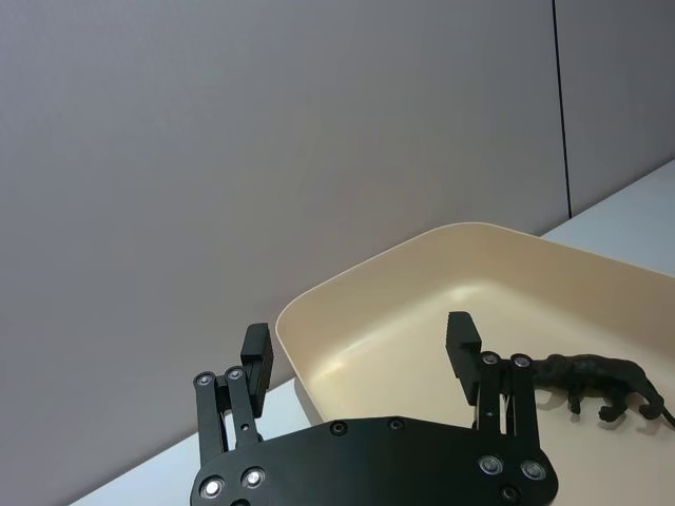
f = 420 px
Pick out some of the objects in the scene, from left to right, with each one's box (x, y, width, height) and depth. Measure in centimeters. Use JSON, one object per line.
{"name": "beige plastic bin", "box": [276, 223, 399, 283], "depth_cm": 42.0}
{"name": "black panther figurine", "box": [534, 354, 141, 74], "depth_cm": 27.8}

